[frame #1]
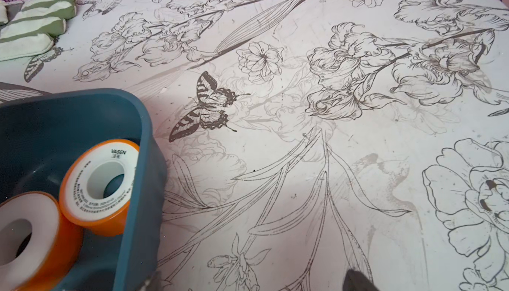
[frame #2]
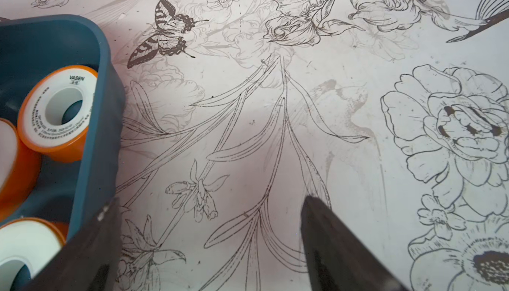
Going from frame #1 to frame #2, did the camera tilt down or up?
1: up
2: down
2

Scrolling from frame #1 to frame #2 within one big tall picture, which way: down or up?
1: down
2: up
1

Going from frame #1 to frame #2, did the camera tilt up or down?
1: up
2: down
2

